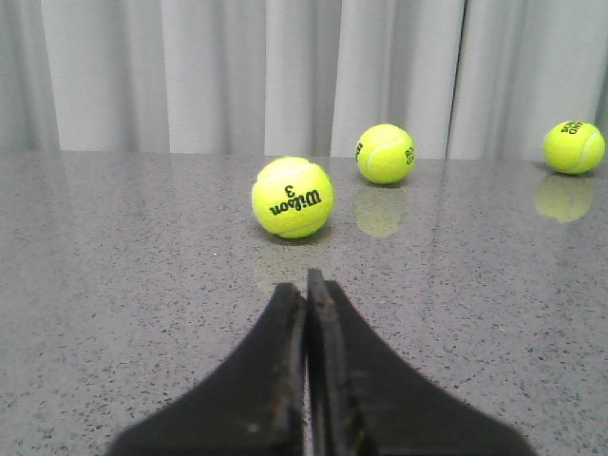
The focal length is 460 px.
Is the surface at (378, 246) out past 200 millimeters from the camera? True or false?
true
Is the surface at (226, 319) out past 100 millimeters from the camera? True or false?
true
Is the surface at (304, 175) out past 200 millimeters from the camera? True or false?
true
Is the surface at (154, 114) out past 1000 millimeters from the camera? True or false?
false
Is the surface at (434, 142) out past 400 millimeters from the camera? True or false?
true
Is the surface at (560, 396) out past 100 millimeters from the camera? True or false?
true
